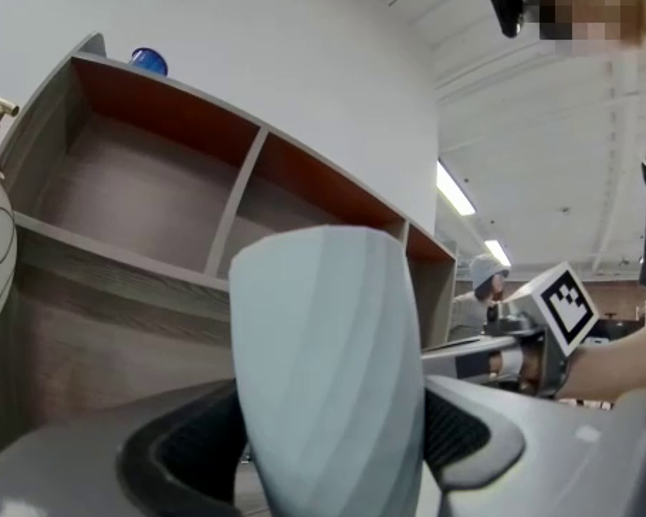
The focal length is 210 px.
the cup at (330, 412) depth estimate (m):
0.058
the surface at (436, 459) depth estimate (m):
0.066
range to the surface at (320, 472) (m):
0.054
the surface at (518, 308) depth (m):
0.167
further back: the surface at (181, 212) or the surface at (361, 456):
surface at (181, 212)
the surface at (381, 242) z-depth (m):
0.078
